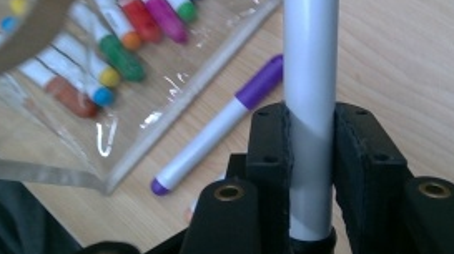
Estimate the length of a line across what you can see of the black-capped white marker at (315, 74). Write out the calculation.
Physical span ≈ 1.4 cm
Opposite edges: (285, 74), (335, 74)
Apparent span = 335 − 285 = 50 px
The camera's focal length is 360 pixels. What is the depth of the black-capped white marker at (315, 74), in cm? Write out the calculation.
Depth = focal length × physical span ÷ apparent span = 360 × 1.4 ÷ 50 = 10.1 cm
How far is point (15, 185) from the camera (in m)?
0.302
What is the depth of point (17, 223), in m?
0.295
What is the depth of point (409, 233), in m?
0.068
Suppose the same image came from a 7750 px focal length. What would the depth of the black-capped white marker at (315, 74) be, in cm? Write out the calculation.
Depth = focal length × physical span ÷ apparent span = 7750 × 1.4 ÷ 50 = 217.0 cm
